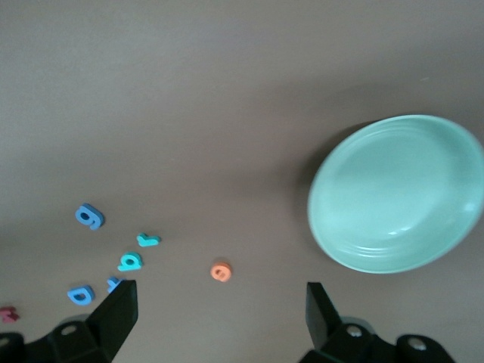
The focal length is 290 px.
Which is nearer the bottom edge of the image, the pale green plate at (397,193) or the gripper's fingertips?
the gripper's fingertips
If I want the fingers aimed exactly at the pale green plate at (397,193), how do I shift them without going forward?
0.196 m to the right and 0.025 m up
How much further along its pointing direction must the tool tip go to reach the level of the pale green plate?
0.187 m
